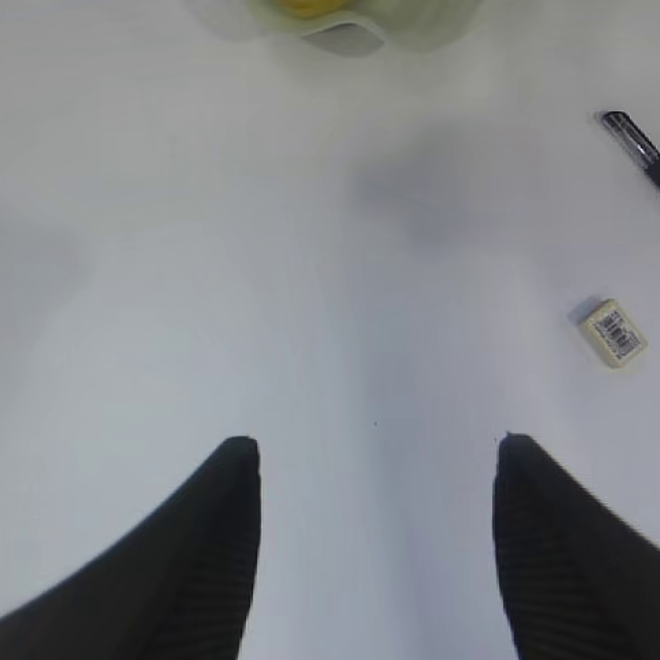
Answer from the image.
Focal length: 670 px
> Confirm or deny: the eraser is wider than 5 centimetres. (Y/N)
N.
